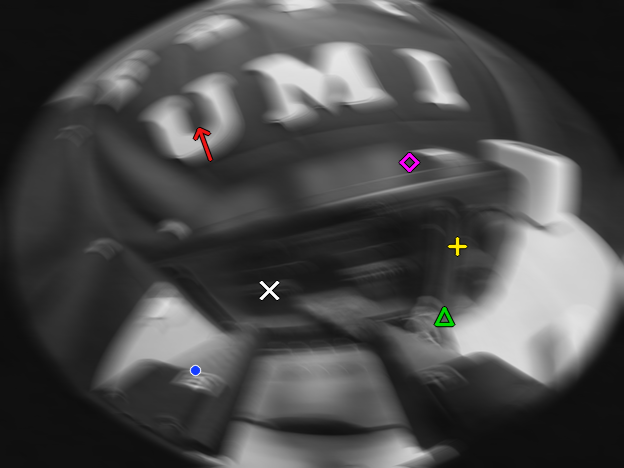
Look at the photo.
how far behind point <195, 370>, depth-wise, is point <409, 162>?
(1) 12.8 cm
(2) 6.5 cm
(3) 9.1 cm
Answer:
3
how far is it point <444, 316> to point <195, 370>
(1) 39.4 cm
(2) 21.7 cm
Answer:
2
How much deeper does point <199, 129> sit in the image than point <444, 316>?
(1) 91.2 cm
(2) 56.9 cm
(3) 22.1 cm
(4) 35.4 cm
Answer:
4
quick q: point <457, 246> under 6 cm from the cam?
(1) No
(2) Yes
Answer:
1
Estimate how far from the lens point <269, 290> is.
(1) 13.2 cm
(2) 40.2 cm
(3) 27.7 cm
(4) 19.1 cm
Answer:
3
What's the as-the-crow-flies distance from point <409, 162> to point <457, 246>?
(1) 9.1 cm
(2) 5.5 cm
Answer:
1
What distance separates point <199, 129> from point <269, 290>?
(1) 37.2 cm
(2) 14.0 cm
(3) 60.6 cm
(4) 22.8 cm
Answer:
3
